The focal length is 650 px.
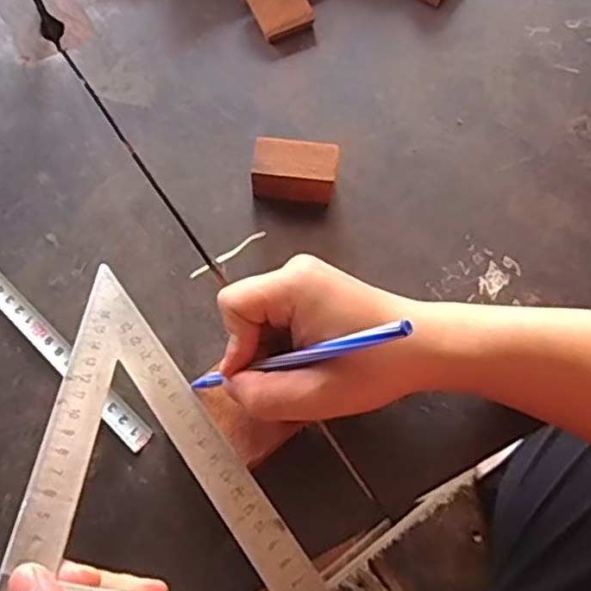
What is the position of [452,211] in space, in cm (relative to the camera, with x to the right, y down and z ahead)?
(10.8, -5.9, 44.9)

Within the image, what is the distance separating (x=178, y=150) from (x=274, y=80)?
0.095 m

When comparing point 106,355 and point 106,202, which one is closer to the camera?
point 106,355

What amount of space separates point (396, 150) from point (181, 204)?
16.0 cm

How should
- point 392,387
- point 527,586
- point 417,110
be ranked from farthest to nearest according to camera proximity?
1. point 527,586
2. point 417,110
3. point 392,387

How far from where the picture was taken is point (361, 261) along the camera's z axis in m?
0.441

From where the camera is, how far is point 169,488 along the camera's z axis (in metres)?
0.389

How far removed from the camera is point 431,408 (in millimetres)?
400

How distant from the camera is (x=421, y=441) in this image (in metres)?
0.398

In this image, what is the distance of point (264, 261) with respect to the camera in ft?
1.430

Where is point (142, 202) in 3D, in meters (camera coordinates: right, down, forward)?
(-0.108, -0.066, 0.447)

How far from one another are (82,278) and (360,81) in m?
0.252

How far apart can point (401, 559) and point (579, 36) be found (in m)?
0.481

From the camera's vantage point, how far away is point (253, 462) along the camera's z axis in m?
0.369

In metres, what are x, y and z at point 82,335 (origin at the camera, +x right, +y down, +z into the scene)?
(-0.123, 0.022, 0.373)

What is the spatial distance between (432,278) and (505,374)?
0.101m

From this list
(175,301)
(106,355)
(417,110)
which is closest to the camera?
(106,355)

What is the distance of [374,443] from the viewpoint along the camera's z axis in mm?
400

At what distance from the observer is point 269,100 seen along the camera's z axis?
1.567 feet

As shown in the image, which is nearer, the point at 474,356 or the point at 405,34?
the point at 474,356

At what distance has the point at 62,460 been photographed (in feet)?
1.110

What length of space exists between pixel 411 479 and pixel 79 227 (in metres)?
0.265

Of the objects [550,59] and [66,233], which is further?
[550,59]
